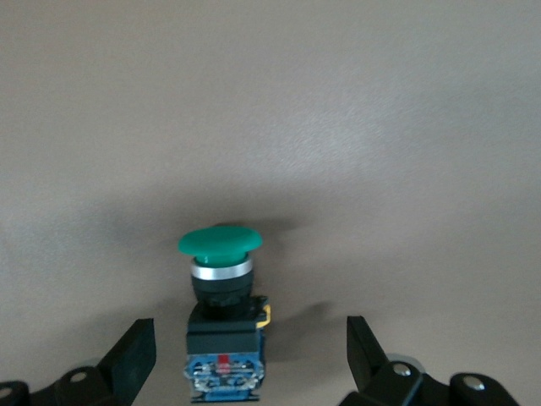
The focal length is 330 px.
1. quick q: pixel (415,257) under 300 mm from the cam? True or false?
True
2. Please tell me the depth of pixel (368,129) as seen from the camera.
166 mm
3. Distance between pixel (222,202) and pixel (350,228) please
68 mm
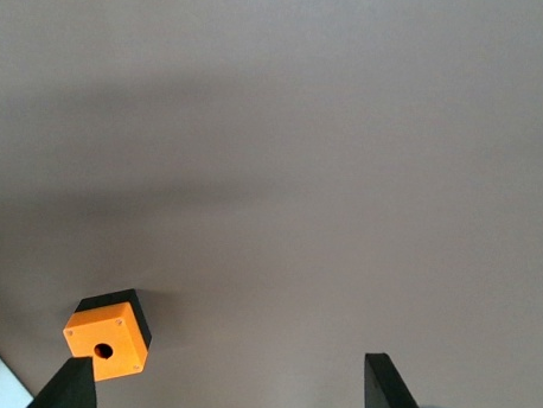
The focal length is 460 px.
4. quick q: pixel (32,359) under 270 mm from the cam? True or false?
False
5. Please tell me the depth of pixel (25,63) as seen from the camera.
467 mm
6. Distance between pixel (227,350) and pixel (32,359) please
256 mm
